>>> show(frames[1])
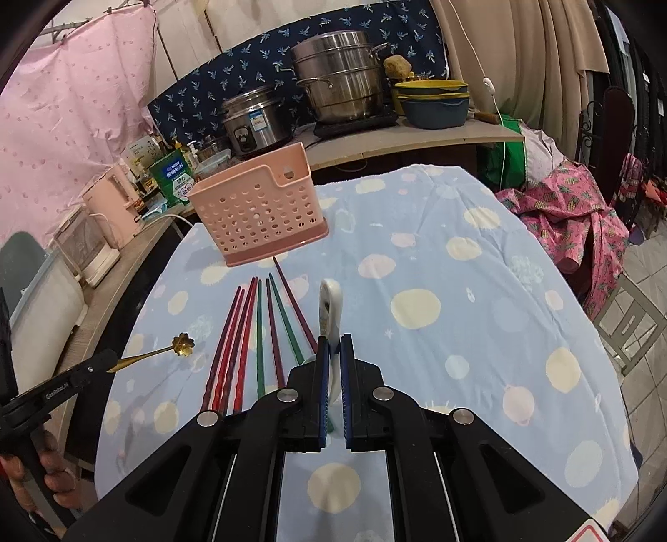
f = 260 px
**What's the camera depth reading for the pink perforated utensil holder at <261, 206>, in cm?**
35.5 centimetres

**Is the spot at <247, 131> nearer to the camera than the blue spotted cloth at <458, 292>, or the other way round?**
The blue spotted cloth at <458, 292>

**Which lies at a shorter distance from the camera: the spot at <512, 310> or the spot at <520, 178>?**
The spot at <512, 310>

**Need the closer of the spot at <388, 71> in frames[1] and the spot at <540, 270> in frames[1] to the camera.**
The spot at <540, 270> in frames[1]

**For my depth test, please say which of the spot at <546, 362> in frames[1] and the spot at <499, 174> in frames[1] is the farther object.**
The spot at <499, 174> in frames[1]

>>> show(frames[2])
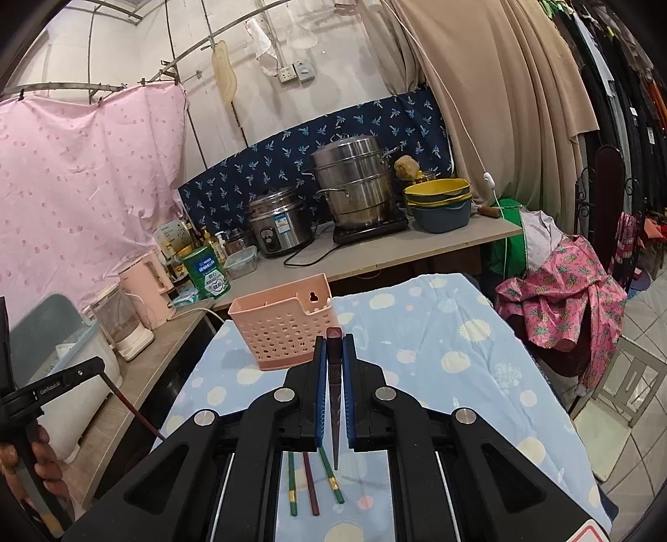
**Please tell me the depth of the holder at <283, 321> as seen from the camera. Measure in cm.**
45.0 centimetres

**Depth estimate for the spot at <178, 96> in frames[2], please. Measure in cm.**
99.7 centimetres

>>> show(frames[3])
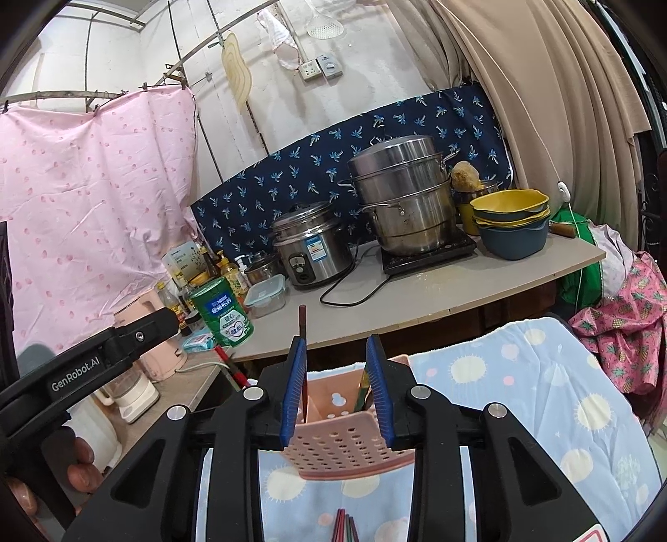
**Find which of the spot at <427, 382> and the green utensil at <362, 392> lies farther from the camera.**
The spot at <427, 382>

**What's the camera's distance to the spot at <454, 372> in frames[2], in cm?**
35.7 centimetres

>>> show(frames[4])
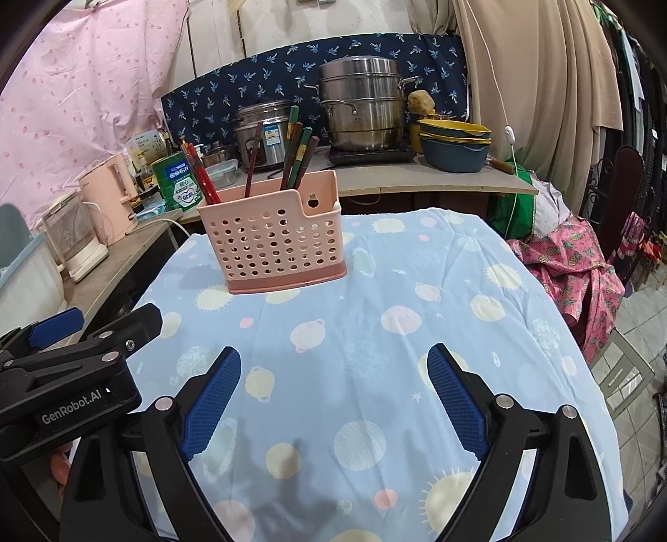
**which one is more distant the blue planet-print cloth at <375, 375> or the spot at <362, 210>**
The spot at <362, 210>

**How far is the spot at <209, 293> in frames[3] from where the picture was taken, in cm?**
65.4 centimetres

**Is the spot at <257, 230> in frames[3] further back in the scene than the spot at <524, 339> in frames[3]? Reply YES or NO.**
YES

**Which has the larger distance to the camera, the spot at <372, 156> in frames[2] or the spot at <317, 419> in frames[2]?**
The spot at <372, 156> in frames[2]

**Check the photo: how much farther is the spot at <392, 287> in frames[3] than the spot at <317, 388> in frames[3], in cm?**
40.3 centimetres

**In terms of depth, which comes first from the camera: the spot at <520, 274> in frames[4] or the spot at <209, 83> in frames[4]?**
The spot at <520, 274> in frames[4]

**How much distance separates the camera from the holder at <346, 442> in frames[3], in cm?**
23.9 centimetres

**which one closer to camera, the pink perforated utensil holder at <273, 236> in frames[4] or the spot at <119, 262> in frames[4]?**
The pink perforated utensil holder at <273, 236> in frames[4]

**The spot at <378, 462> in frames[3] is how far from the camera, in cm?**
26.3 centimetres

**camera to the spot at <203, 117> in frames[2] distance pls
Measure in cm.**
113.2 centimetres

